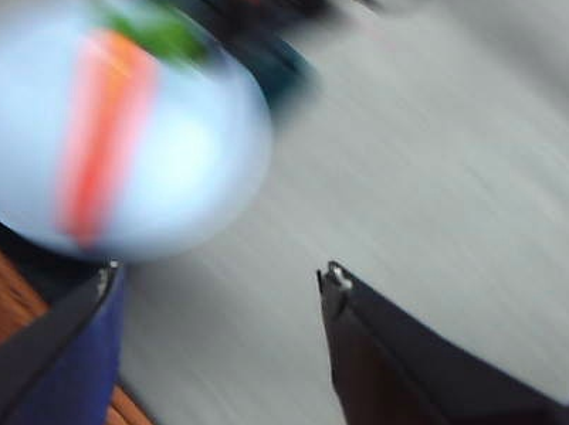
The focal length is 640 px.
The carrot near (98, 133) lies at roughly 44.4cm from the camera.
Measured left/right from the fingertips, the carrot near (98, 133) sits 8.8cm to the left.
